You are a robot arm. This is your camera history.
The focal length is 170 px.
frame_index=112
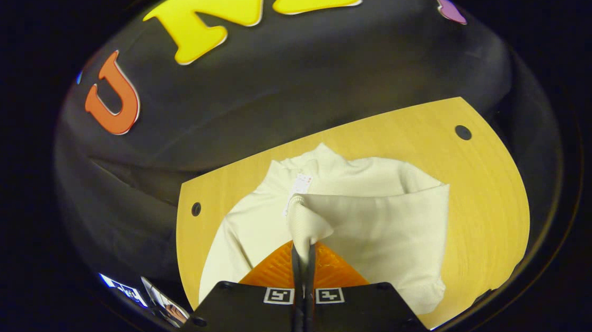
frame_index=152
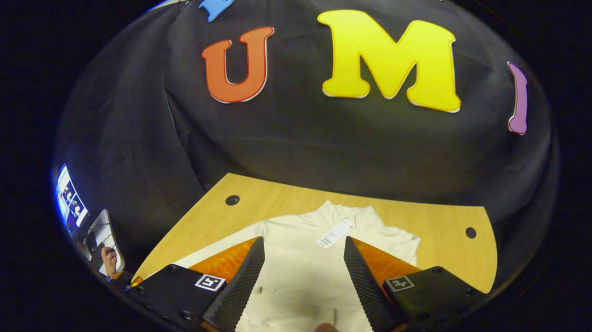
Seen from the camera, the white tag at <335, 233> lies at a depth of 432 mm.
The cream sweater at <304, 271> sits 346 mm from the camera.
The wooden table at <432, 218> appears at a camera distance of 429 mm.
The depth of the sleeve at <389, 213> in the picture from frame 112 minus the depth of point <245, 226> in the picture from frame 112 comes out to -144 mm.
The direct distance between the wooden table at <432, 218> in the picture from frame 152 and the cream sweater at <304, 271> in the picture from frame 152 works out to 466 mm.
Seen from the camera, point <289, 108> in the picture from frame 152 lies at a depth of 517 mm.
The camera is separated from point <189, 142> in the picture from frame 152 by 805 mm.
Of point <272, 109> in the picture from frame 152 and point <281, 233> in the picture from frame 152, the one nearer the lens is point <281, 233> in the picture from frame 152.
